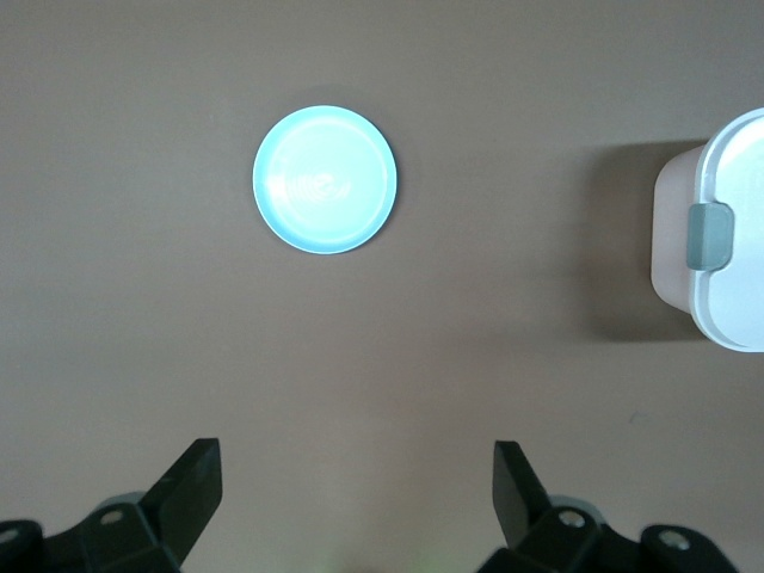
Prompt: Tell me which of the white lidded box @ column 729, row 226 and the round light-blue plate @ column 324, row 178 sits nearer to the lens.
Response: the white lidded box

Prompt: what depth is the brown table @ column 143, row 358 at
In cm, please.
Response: 65.5 cm

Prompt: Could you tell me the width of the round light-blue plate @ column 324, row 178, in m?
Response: 0.186 m

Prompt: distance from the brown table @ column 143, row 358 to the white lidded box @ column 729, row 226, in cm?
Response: 72.6 cm

